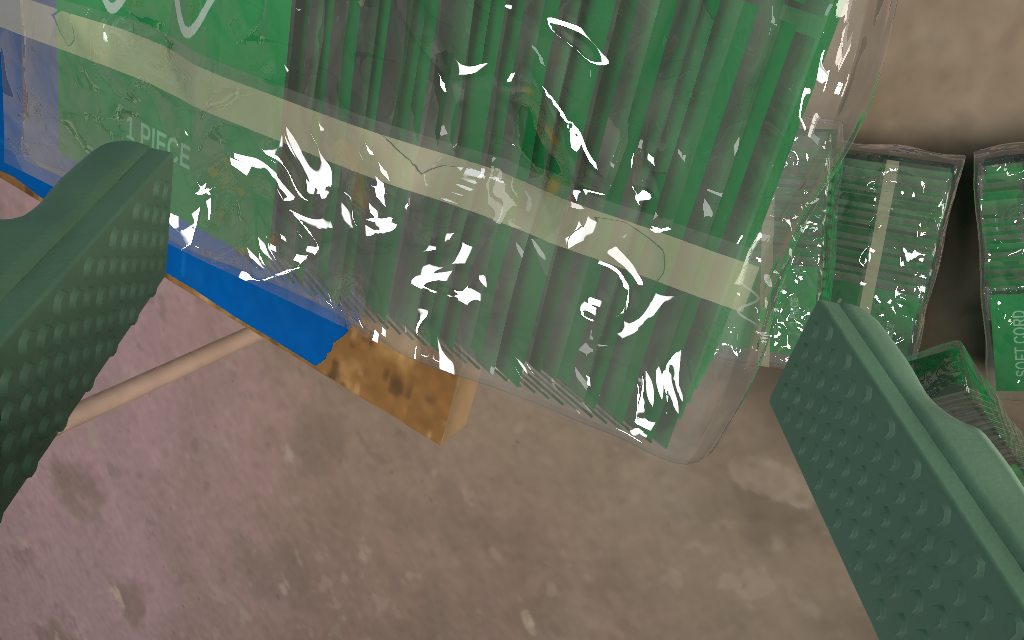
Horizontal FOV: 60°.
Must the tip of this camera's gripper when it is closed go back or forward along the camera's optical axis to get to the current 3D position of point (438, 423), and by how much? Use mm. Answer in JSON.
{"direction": "forward", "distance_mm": 170}

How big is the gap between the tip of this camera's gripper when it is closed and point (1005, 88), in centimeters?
83.5

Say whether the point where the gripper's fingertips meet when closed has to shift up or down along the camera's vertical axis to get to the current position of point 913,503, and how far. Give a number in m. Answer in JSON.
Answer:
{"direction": "down", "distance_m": 0.028}

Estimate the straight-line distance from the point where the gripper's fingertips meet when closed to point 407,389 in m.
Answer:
0.18

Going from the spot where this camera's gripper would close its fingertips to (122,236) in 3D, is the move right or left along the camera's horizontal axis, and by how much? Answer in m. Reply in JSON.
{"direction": "left", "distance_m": 0.048}

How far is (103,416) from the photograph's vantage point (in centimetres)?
174.3

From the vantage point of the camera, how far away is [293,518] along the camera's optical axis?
1.55 metres

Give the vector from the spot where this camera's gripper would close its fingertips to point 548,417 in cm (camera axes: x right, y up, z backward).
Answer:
(5.2, -13.7, -105.2)

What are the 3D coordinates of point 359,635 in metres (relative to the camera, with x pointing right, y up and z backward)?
(-0.268, -0.555, -1.560)

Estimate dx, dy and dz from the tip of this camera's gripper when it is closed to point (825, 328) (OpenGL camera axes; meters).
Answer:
(0.053, -0.007, 0.004)

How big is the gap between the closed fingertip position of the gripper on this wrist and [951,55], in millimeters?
832

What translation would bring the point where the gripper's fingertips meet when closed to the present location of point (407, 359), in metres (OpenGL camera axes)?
(-0.035, -0.019, -0.168)

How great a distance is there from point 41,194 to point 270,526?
1.29 meters

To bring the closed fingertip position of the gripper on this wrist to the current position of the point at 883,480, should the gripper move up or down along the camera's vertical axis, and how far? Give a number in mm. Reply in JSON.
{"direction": "down", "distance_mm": 27}

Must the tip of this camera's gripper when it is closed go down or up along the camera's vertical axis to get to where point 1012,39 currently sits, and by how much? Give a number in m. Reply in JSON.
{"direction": "up", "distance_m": 0.247}

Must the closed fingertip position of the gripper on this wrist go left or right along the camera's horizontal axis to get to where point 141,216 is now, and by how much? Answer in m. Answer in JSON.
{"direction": "left", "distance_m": 0.048}

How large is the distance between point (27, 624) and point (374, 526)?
1327 mm

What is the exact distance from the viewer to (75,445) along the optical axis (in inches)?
72.08

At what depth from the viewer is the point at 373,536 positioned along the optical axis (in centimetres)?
145.6

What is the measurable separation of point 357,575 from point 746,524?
71.3 centimetres
